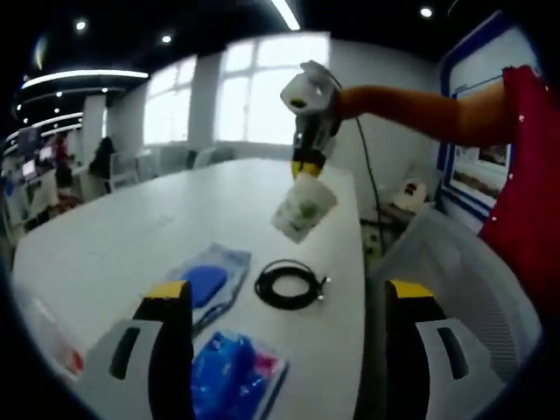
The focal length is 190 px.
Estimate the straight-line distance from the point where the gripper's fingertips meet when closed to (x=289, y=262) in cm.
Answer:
27.4

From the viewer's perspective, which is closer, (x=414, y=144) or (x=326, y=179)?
(x=326, y=179)

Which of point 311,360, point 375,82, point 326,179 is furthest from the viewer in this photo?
point 375,82

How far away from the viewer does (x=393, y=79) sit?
168.9cm

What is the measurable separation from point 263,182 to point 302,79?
2.758 feet

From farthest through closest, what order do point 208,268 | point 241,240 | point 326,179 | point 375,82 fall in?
point 375,82, point 326,179, point 241,240, point 208,268

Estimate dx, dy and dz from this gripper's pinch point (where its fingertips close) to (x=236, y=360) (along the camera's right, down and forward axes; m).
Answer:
(-0.053, 0.118, 0.020)

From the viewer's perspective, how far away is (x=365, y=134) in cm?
205.8

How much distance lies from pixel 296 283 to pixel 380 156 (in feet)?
7.317

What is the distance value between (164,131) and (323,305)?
4130 millimetres

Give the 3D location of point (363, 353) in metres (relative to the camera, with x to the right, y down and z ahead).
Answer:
(0.112, 0.218, 0.192)

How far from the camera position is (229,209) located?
0.635 m

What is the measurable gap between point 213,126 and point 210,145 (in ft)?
1.071

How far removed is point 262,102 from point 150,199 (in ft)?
7.349

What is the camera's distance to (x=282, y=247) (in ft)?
1.462

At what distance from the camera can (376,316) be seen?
0.248 meters

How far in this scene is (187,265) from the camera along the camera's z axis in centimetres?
31.7

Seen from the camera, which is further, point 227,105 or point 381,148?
point 227,105

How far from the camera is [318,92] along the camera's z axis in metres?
0.228

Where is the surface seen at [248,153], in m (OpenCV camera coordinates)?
(-0.572, -0.769, 2.645)

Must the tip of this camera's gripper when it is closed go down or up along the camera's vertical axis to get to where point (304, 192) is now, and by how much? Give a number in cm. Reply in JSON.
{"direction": "up", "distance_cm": 6.6}

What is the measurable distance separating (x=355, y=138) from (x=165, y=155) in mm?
2539

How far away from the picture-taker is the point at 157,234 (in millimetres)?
419

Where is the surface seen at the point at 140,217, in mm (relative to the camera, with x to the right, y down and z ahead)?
(-508, 41, 493)

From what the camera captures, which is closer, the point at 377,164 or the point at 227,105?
the point at 377,164

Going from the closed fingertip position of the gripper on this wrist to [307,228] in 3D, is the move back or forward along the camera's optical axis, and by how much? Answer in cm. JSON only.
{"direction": "forward", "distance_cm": 12.0}

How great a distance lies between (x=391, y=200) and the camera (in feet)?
5.688
